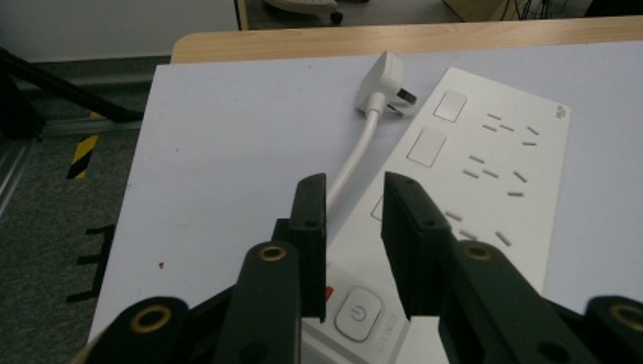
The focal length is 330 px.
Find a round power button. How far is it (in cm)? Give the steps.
Location: (358, 316)
Opposite edges: (346, 337), (370, 293)
Apparent span = √((370 − 346)² + (337 − 293)²) = 50 px
Actual span ≈ 1.8 cm
Depth = focal length × actual span ÷ apparent span = 330 × 1.8 ÷ 50 = 11.9 cm
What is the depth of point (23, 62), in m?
0.985
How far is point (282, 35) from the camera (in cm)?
34.8
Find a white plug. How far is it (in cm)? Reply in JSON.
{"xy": [385, 85], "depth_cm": 21.3}
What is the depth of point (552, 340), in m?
0.048
